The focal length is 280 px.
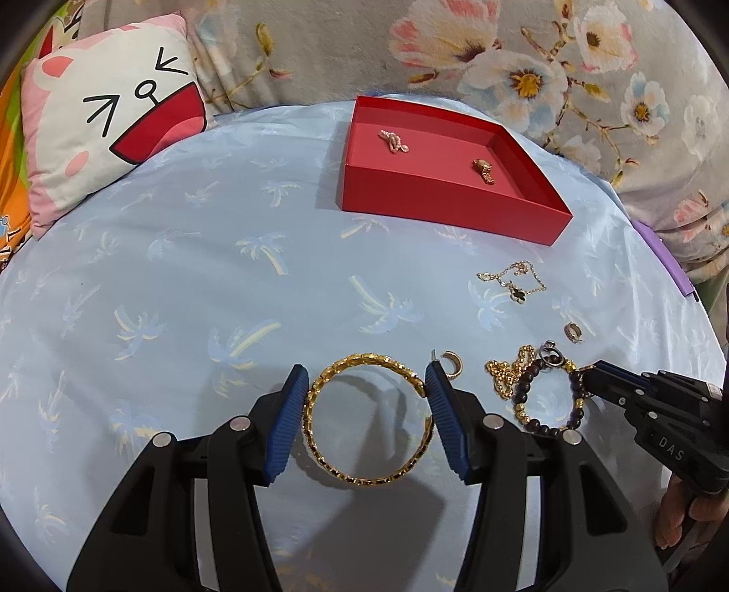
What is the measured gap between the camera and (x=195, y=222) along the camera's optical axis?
0.213m

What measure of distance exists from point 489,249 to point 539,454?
0.694 feet

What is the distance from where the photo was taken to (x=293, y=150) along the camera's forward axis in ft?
1.065

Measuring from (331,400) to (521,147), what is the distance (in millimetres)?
403

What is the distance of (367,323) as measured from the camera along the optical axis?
0.549ft

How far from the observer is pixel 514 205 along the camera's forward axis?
0.743 feet

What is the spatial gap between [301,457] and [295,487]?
0.015m

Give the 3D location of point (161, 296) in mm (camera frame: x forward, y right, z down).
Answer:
(156, -139, 1)

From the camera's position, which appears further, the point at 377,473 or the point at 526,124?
the point at 526,124

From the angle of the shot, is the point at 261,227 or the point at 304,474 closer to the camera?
the point at 304,474

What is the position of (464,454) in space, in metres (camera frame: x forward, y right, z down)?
(0.064, 0.028, 0.044)

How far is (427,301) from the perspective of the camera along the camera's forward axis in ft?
0.611

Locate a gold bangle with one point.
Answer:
(365, 421)

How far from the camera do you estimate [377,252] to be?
0.700 ft

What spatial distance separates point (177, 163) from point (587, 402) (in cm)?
51.2

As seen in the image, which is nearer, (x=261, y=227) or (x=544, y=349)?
(x=544, y=349)

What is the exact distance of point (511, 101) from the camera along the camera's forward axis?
1.250 feet

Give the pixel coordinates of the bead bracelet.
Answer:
(542, 396)

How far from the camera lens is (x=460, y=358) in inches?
6.24
